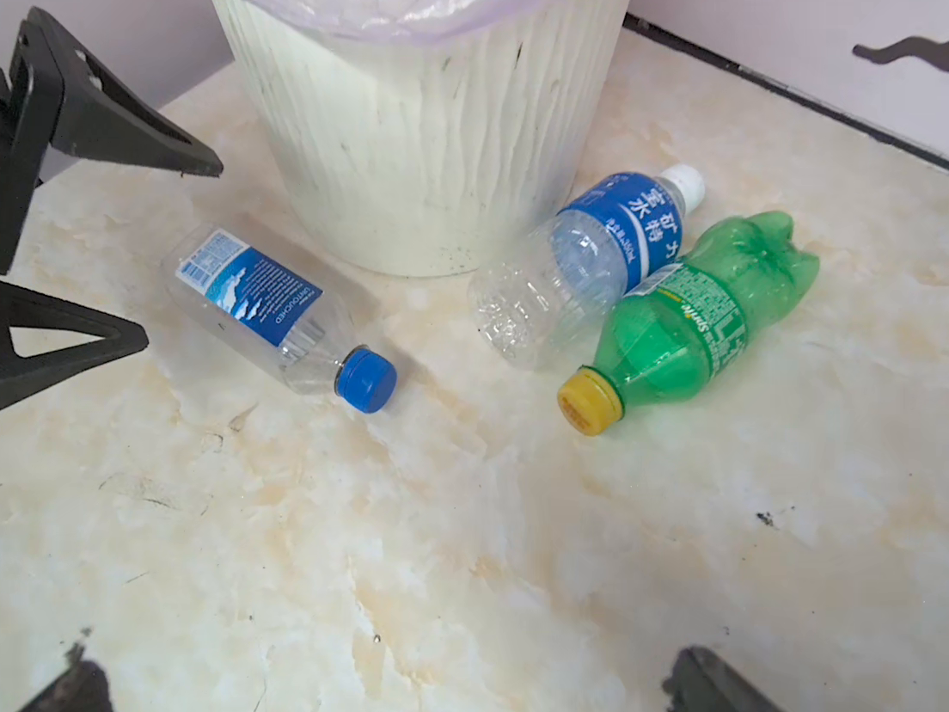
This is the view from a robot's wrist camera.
In order to be centred horizontally, the green bottle at (695, 312) would have to be shifted to the left.
The gripper backs away from the white-capped bottle at (596, 248) by moving to the left.
